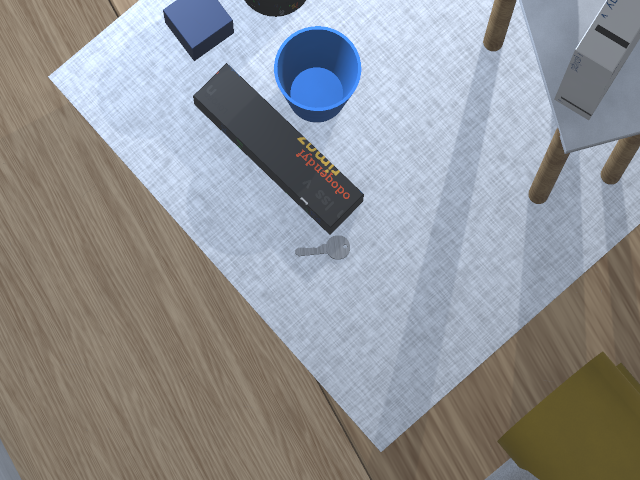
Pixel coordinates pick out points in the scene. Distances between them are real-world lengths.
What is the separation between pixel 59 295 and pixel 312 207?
0.814 meters

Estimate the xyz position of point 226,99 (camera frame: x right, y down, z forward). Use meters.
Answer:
(-0.088, -0.133, 2.407)

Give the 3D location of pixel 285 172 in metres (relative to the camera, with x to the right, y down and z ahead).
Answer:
(-0.032, -0.063, 2.395)

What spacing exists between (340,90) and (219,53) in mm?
122

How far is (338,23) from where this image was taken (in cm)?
246.1

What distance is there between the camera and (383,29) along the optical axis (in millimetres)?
2460

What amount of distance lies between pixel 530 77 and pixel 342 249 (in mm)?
248

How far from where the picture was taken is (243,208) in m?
2.427

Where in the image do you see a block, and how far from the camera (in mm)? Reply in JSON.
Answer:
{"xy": [198, 24], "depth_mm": 2410}

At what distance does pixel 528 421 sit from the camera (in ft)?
5.308

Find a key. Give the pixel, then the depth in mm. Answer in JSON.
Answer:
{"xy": [328, 248], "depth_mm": 2417}

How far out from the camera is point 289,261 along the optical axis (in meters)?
2.418

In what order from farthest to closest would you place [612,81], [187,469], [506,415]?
[187,469] → [506,415] → [612,81]

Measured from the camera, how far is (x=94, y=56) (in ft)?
8.046

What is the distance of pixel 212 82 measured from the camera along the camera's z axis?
241.0cm

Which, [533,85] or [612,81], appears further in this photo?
[533,85]

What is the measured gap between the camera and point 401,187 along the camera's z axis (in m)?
2.432

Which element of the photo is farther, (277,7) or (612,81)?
(277,7)

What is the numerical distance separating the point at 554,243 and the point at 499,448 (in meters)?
0.203
